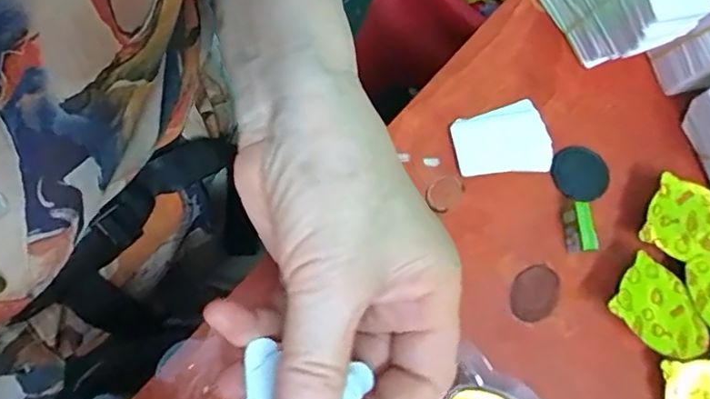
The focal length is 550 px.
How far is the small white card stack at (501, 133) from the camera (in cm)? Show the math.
Edges: (450, 138), (550, 138)
Real size ~ 5.6 cm
Size in pixels = 550 - 450 = 100 px
Depth = focal length * real size / size in pixels = 550 * 5.6 / 100 = 30.8 cm
